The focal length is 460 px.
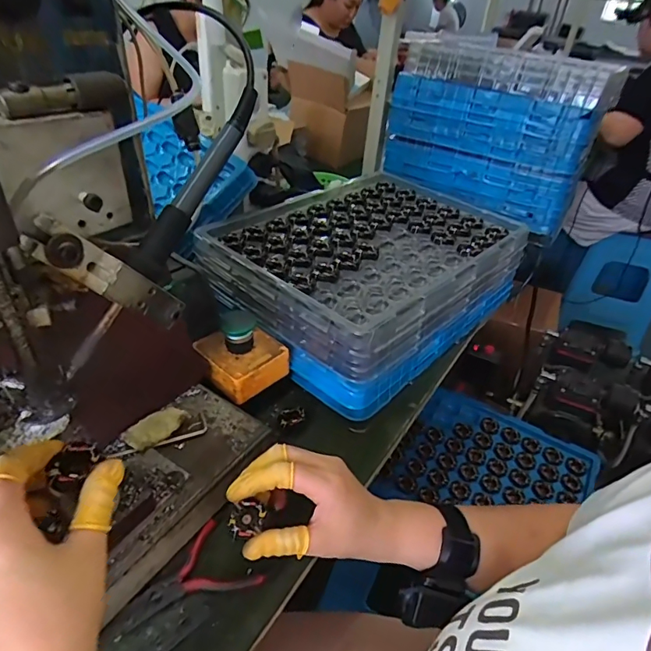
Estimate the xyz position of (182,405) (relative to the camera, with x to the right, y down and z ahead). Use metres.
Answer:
(-0.134, 0.075, 0.429)

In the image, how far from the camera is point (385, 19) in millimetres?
826

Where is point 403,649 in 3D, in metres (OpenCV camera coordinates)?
(0.075, 0.311, 0.431)

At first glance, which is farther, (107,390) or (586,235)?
(586,235)

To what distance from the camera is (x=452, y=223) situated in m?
0.636

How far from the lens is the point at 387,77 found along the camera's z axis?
2.848 ft

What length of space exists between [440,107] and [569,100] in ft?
0.731

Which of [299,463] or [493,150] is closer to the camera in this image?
[299,463]

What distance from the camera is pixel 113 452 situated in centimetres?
38.2

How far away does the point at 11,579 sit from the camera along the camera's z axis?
0.717 ft

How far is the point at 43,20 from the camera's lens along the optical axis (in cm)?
25.2

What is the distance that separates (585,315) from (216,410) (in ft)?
5.782

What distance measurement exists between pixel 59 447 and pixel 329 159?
40.27 inches

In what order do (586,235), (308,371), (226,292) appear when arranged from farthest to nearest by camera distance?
(586,235), (226,292), (308,371)

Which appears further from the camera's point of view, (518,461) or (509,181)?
(509,181)

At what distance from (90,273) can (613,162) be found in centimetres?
169.4

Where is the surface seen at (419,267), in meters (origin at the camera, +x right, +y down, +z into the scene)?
(0.113, -0.069, 0.545)

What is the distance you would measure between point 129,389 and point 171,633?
195 mm

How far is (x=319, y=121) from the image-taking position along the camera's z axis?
3.621 ft

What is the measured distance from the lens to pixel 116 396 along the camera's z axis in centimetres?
40.3

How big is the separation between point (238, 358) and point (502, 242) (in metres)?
0.375

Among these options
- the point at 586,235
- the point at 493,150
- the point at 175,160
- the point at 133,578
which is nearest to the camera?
the point at 133,578

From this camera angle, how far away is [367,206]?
666mm
